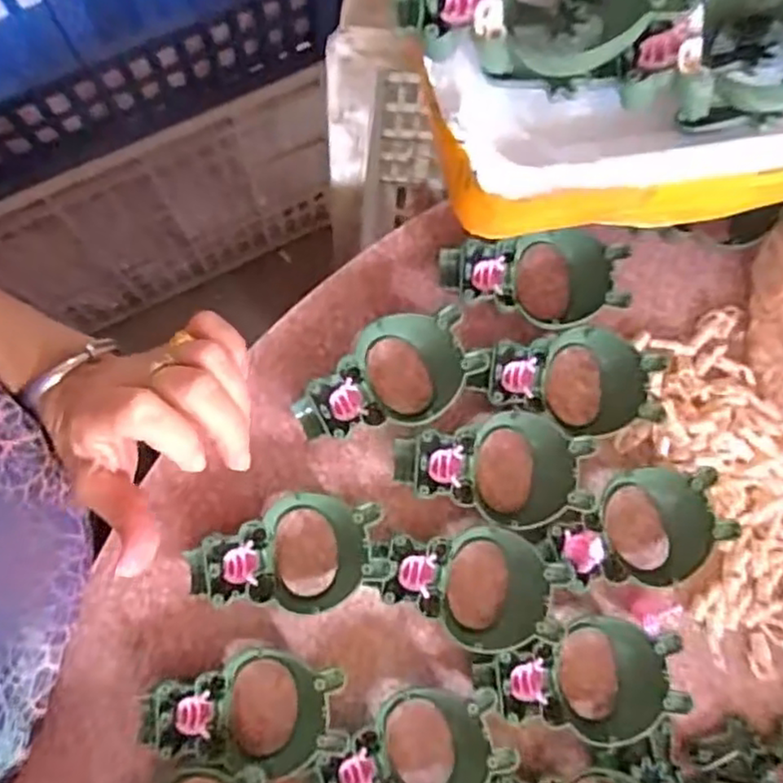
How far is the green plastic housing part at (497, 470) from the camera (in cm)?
35.1
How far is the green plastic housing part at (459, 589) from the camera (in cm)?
34.0
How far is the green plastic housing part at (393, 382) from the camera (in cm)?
35.9
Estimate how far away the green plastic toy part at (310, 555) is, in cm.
34.1
